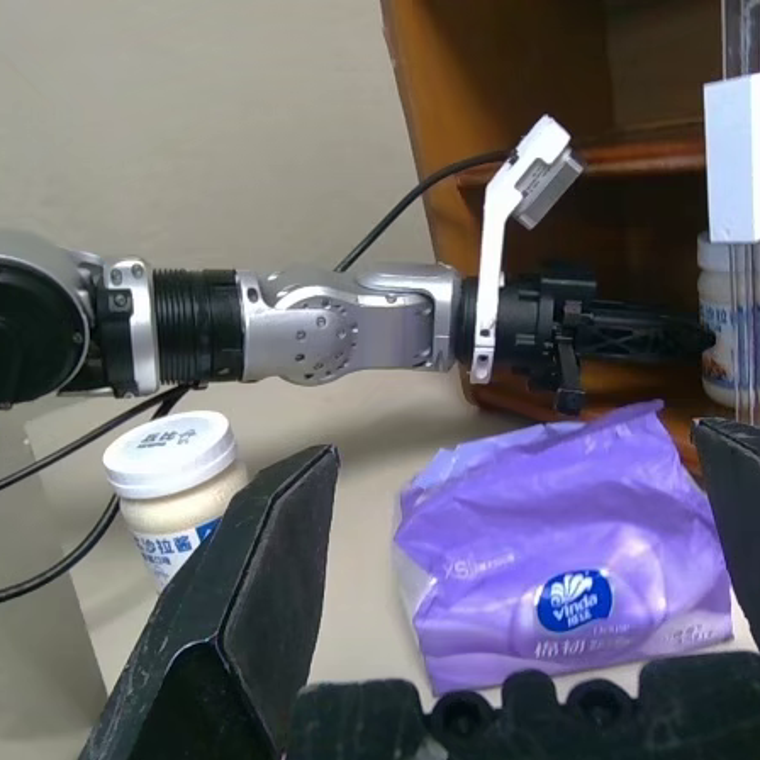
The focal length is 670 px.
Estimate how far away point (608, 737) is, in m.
0.057
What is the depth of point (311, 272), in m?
0.323
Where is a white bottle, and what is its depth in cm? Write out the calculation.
Position in the image: (173, 467)
Opposite edges: (124, 517), (247, 471)
Span in the image = √((247 − 124)² + (517 − 471)²) = 131 px
Physical span ≈ 5.4 cm
Distance from the camera = focal length × physical span ÷ span in the image = 670 × 5.4 ÷ 131 = 27.6 cm
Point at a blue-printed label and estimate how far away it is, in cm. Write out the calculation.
Position in the image: (577, 597)
Opposite edges: (536, 612), (610, 587)
Span in the image = √((610 − 536)² + (612 − 587)²) = 78 px
Physical span ≈ 2.5 cm
Distance from the camera = focal length × physical span ÷ span in the image = 670 × 2.5 ÷ 78 = 21.5 cm
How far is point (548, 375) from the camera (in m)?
0.340
